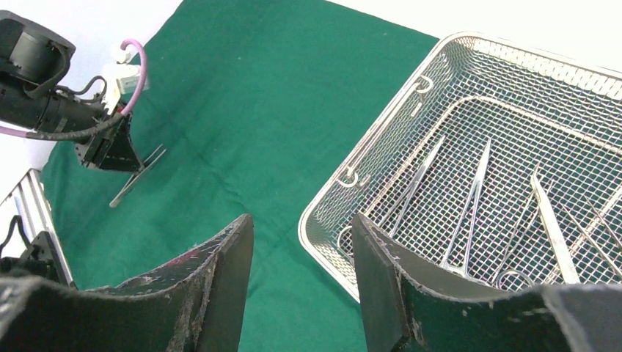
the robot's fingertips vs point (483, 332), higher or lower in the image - higher
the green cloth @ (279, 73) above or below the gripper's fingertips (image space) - above
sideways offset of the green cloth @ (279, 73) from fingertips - left 4cm
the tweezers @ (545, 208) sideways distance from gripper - right 20cm
